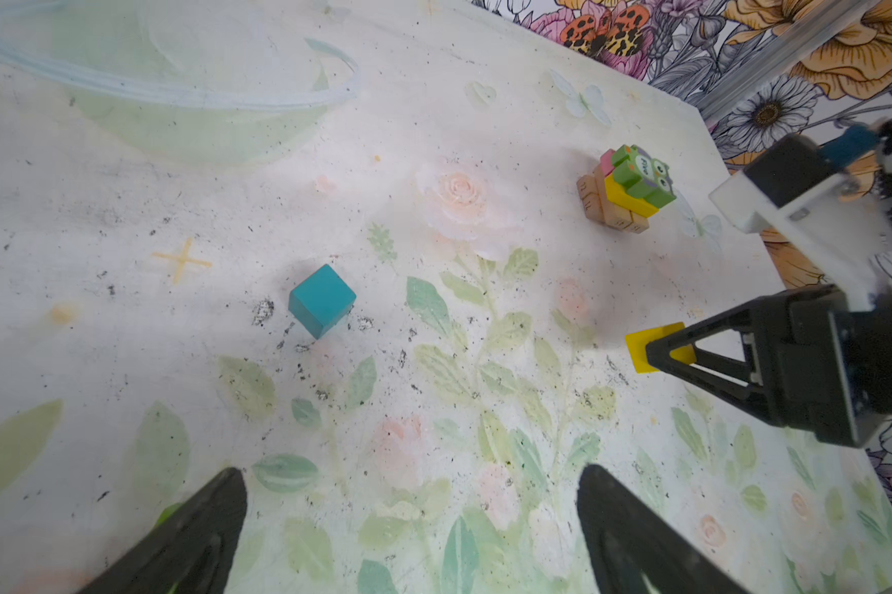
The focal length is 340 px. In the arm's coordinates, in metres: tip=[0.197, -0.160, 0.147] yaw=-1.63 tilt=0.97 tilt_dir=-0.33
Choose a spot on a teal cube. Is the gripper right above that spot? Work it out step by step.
Teal cube: at (323, 299)
Where the gripper would land: (328, 481)
Offset right in the image: about -0.019 m
Offset up in the image: about 0.097 m
Image right, in the arm's axes = (cos(yaw), sin(yaw)) = (cos(-1.63), sin(-1.63)) = (-0.059, -0.998)
Image up, in the arm's axes = (-sin(yaw), cos(yaw)) = (0.998, -0.059)
Move = offset right * image right + offset up * image up = -0.019 * (-0.059, -0.998) + 0.097 * (0.998, -0.059) = (0.098, 0.013) m
New position = tip + move = (0.197, -0.160) + (0.098, 0.013) = (0.295, -0.147) m
Length of the move = sqrt(0.098^2 + 0.013^2) = 0.099 m
Lined up (within 0.02 m)? 0.099 >= 0.02, so no
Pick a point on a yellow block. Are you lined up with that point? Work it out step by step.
Yellow block: at (638, 206)
Where the gripper would land: (328, 481)
Offset right in the image: about 0.308 m
Offset up in the image: about 0.251 m
Image right, in the arm's axes = (cos(yaw), sin(yaw)) = (cos(-1.63), sin(-1.63)) = (-0.059, -0.998)
Image up, in the arm's axes = (-sin(yaw), cos(yaw)) = (0.998, -0.059)
Move = offset right * image right + offset up * image up = 0.308 * (-0.059, -0.998) + 0.251 * (0.998, -0.059) = (0.232, -0.322) m
New position = tip + move = (0.197, -0.160) + (0.232, -0.322) = (0.429, -0.482) m
Length of the move = sqrt(0.232^2 + (-0.322)^2) = 0.397 m
Lined up (within 0.02 m)? 0.397 >= 0.02, so no
